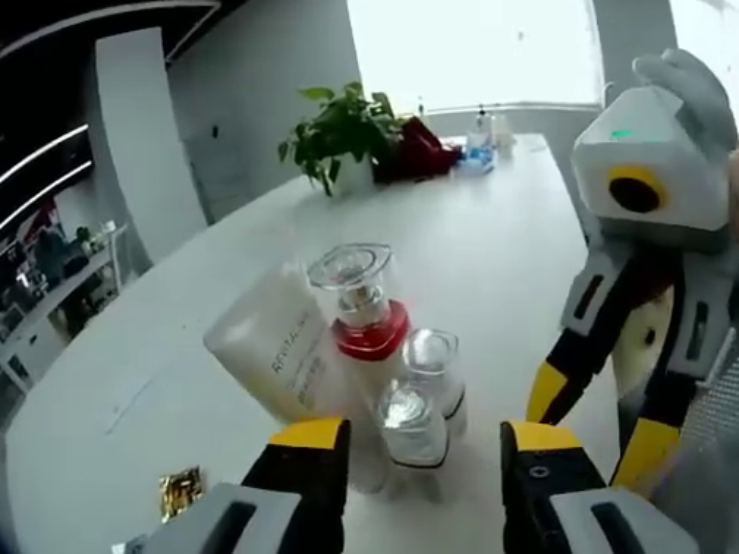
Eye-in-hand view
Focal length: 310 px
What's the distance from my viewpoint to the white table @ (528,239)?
around 45 centimetres
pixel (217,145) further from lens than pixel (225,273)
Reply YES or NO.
YES
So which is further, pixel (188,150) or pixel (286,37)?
pixel (188,150)
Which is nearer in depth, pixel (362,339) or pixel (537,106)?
pixel (362,339)
